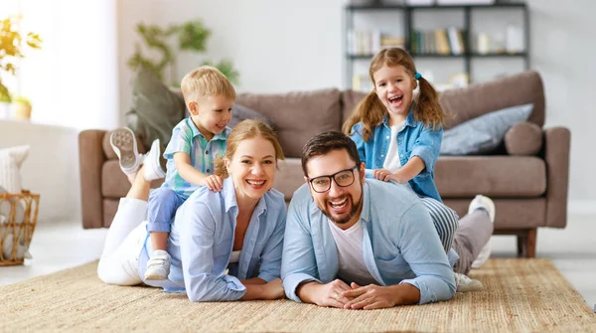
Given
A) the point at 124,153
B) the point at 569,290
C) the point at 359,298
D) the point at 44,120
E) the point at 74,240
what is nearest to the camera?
the point at 359,298

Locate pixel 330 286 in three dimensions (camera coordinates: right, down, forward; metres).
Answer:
(0.09, 0.32, 2.11)

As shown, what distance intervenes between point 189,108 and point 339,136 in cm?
70

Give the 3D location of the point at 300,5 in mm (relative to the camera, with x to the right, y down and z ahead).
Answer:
(24, -1567, 7617)

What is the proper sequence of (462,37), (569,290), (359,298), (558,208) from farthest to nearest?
(462,37), (558,208), (569,290), (359,298)

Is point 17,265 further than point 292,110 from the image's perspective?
No

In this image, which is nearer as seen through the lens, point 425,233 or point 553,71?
point 425,233

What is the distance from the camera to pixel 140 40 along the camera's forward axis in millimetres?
7570

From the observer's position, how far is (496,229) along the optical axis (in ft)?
12.4

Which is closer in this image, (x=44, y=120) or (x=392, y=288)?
(x=392, y=288)

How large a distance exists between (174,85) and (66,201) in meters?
1.61

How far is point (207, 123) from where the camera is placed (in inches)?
101

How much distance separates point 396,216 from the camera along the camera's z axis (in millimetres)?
2160

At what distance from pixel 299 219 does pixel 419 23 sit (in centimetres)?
565

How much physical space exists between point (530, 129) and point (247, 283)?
7.00 ft

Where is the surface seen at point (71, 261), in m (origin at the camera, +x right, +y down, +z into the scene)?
(-1.03, 0.43, 3.54)

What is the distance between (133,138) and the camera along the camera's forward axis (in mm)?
3084

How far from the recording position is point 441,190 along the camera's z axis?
3793 mm

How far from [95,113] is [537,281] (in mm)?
4641

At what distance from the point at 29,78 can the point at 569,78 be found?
486cm

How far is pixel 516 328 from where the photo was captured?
183 cm

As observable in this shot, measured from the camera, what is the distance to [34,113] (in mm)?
6203

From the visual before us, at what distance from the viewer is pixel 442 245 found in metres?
2.37
